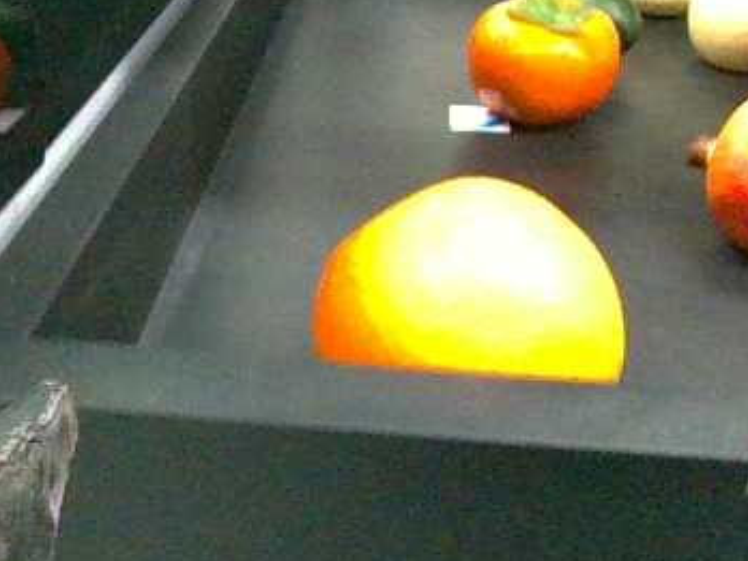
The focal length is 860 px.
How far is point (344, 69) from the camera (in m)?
0.571
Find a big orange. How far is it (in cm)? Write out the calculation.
Pixel: (544, 50)
Edge pixels: (469, 56), (620, 56)
Span in pixels = 620 − 469 = 151 px
Real span ≈ 8.5 cm
Distance from the camera = focal length × real span / span in pixels = 860 × 8.5 / 151 = 48.4 cm
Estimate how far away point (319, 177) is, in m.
0.445
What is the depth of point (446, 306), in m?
0.223
